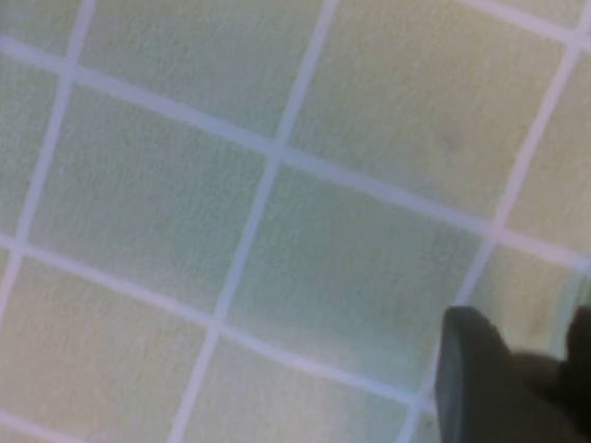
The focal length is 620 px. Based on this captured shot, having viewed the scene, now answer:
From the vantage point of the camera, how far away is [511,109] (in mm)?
129

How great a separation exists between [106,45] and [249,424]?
90 mm

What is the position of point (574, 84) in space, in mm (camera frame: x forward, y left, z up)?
(128, -56, 27)

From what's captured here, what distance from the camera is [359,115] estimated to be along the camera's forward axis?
131 millimetres

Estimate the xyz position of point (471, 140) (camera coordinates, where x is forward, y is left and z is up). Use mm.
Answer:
(131, -36, 17)

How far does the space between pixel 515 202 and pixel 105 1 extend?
0.312 ft

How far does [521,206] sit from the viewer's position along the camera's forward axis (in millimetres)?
132

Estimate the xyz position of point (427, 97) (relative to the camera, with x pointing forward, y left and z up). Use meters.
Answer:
(0.130, -0.027, 0.025)

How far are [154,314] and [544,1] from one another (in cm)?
10.5

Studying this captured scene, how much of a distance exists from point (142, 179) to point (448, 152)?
0.066 metres

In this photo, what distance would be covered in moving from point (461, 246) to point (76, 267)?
85 mm

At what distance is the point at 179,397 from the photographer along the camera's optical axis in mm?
144

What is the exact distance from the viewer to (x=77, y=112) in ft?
0.442

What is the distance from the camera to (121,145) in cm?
13.5

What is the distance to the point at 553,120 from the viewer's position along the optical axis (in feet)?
0.424

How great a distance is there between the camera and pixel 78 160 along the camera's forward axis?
0.137 meters

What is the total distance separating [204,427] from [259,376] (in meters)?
0.018

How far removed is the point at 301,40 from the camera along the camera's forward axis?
130mm
